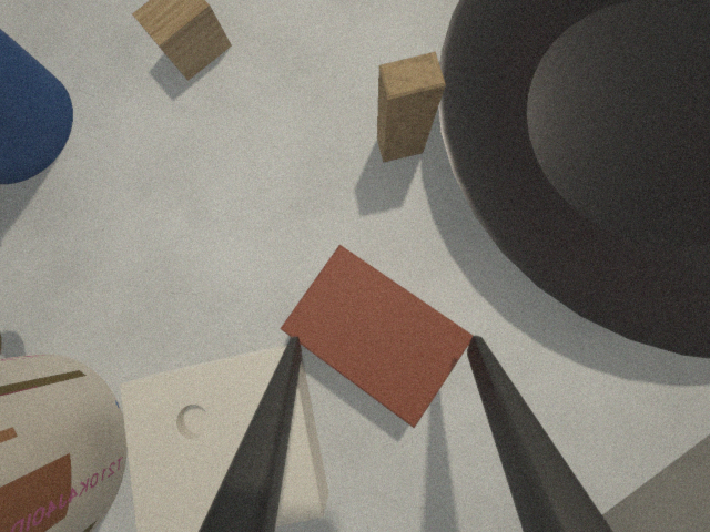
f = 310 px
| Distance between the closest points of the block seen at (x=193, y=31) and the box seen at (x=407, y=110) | 9.9 centimeters |
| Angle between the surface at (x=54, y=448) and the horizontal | 89° |
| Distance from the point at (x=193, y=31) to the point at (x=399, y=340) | 18.0 centimeters |
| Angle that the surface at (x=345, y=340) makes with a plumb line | 90° |
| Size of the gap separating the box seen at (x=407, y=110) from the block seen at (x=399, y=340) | 5.1 centimeters |
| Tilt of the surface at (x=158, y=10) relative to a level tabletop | 0° |
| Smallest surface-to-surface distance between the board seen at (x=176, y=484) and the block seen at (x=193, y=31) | 15.3 centimeters |
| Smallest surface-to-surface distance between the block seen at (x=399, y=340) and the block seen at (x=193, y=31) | 13.1 centimeters |
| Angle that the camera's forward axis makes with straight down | 8° |
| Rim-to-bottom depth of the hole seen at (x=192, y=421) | 0.5 centimeters |
